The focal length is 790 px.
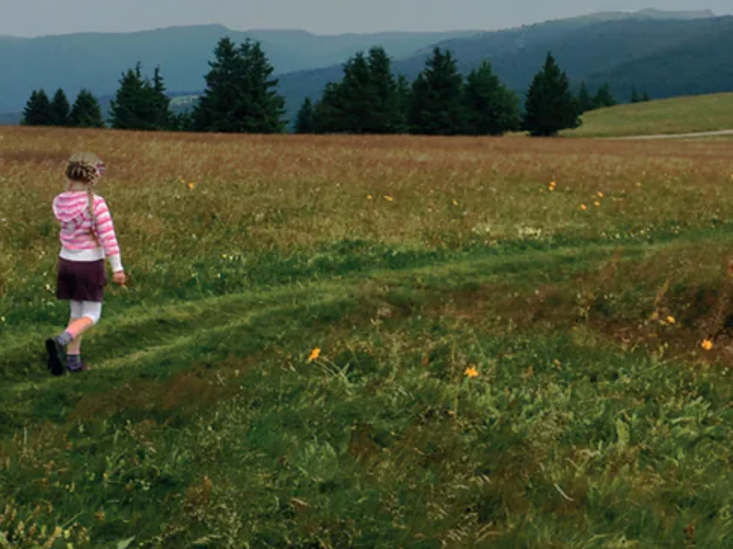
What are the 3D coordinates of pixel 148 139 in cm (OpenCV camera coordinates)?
(-952, -589, 3404)

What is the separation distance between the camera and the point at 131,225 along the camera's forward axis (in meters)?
13.9

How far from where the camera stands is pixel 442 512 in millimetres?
5129

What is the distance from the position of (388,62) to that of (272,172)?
57.5 metres

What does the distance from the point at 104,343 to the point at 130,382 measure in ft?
4.74

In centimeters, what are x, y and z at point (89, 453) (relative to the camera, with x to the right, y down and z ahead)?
(-209, 135, 591)

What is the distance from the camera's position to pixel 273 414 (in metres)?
6.59

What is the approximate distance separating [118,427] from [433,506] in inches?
106

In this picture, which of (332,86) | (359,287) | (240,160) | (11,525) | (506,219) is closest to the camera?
(11,525)

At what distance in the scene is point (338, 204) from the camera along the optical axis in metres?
17.1

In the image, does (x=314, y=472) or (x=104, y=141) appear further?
(x=104, y=141)

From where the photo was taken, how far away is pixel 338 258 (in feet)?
42.2

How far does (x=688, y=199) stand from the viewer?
2009 cm

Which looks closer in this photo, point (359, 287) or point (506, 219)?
point (359, 287)

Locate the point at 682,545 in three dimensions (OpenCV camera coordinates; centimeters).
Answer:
(195, 168, 508)

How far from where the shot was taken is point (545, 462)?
19.8 ft

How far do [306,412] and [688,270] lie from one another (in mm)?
7150

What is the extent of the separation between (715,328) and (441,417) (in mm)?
4760

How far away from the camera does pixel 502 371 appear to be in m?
8.00

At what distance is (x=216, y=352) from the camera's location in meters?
8.68

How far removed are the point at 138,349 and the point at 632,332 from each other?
577 cm

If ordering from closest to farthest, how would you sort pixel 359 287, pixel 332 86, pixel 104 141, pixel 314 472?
pixel 314 472, pixel 359 287, pixel 104 141, pixel 332 86

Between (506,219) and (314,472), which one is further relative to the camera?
(506,219)
